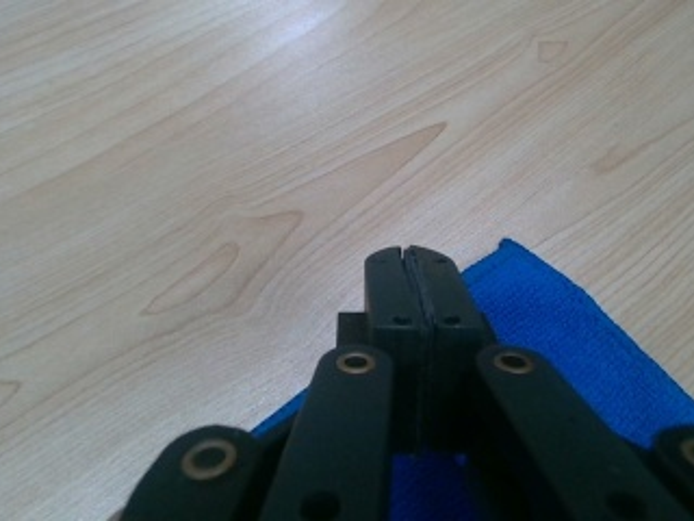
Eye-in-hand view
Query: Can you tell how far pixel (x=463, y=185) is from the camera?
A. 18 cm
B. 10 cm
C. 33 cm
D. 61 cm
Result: A. 18 cm
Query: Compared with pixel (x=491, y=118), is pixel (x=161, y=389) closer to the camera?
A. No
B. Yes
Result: B. Yes
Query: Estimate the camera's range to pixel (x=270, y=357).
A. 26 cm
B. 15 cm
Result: B. 15 cm
